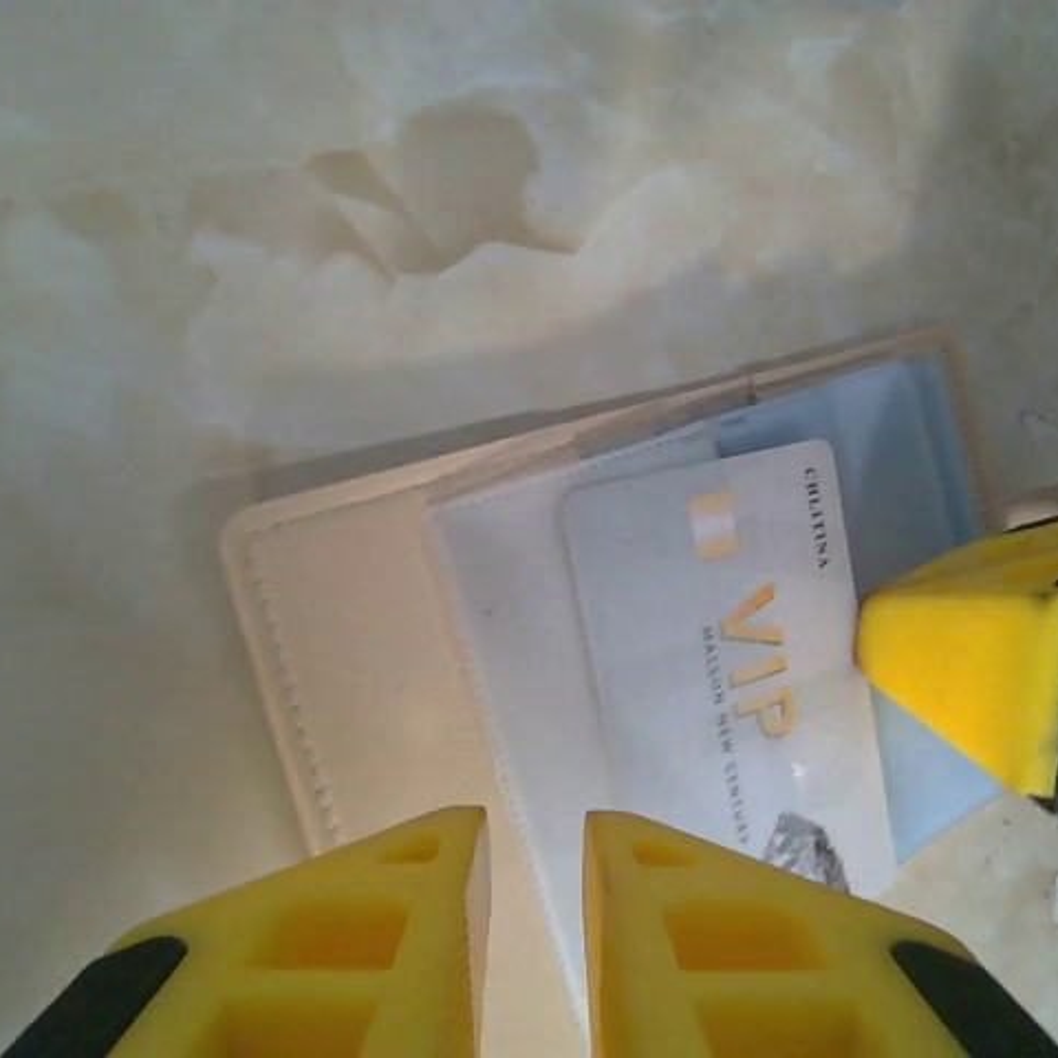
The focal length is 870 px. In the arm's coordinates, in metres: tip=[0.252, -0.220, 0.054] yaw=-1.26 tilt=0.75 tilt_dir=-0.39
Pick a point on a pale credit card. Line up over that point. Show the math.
Pale credit card: at (743, 640)
Where the gripper would land: (393, 787)
Gap right in the image ≈ 0.057 m
Gap up in the image ≈ 0.022 m
Image right, in the arm's axes = (cos(yaw), sin(yaw)) = (cos(-1.26), sin(-1.26)) = (0.306, -0.952)
Image up, in the arm's axes = (-sin(yaw), cos(yaw)) = (0.952, 0.306)
Move = gap right × image right + gap up × image up = 0.057 × (0.306, -0.952) + 0.022 × (0.952, 0.306) = (0.038, -0.048) m
Goal = tip + move = (0.252, -0.220) + (0.038, -0.048) = (0.290, -0.268) m
Distance to move = √(0.038² + (-0.048)²) = 0.061 m
Lined up before moving (within 0.02 m)? 0.061 ≥ 0.02, so no
